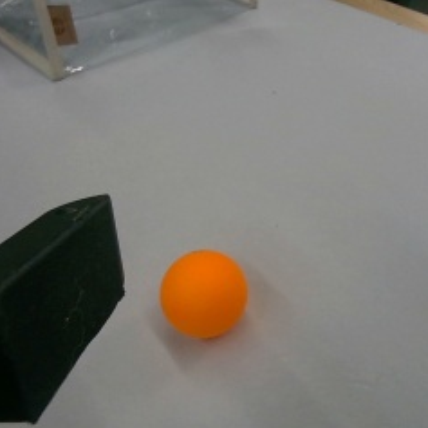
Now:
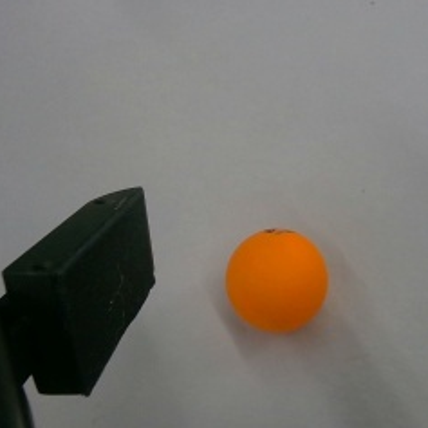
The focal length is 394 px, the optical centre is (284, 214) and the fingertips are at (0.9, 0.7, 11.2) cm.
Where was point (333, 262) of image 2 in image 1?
[252, 278]
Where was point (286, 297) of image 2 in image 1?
[213, 301]
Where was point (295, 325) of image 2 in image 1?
[224, 329]
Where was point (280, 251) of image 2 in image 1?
[206, 265]
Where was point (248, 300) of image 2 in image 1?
[181, 311]
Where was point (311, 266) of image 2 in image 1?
[234, 278]
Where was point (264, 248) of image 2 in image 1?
[192, 264]
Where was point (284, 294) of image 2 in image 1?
[211, 299]
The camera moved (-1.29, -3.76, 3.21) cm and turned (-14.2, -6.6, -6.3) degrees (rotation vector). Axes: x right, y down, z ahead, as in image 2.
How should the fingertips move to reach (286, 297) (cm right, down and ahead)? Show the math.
Match in image 1: (213, 301)
Lens distortion: small
With the camera's turn undone = (213, 301) rotated by (14.2, 6.6, 6.3) degrees = (257, 196)
Parallax in y = 196 - 297 = -101 px
Pixels from centre = 196 - 214 = -18 px
Depth = (focal length * move down - pixels from centre * move ahead) / parallax = (394 * (-3.76) - (-18) * 3.21) / (-101) = (-1481.44 - (-57.78)) / (-101) = -1423.66 / (-101) = 14.1 cm
Right of the camera = (x - centre x) * depth / focal length = (286 - 284) * 14.1 / 394 = 0.1 cm
Down from the camera = (y - centre y) * depth / focal length = (297 - 214) * 14.1 / 394 = 3.0 cm
Offset = (right, down, depth) - fingertips = (0.1, 3.0, 14.1) - (0.9, 0.7, 11.2) = (-0.8, 2.3, 2.9) cm
Between the fingers? no
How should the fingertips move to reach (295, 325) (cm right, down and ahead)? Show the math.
Match in image 1: (224, 329)
Lens distortion: small
With the camera's turn undone = (224, 329) rotated by (14.2, 6.6, 6.3) degrees = (265, 223)
Parallax in y = 223 - 325 = -102 px
Pixels from centre = 223 - 214 = 9 px
Depth = (focal length * move down - pixels from centre * move ahead) / parallax = (394 * (-3.76) - 9 * 3.21) / (-102) = (-1481.44 - 28.89) / (-102) = -1510.33 / (-102) = 14.8 cm
Right of the camera = (x - centre x) * depth / focal length = (295 - 284) * 14.8 / 394 = 0.4 cm
Down from the camera = (y - centre y) * depth / focal length = (325 - 214) * 14.8 / 394 = 4.2 cm
Offset = (right, down, depth) - fingertips = (0.4, 4.2, 14.8) - (0.9, 0.7, 11.2) = (-0.5, 3.5, 3.6) cm
Between the fingers? no
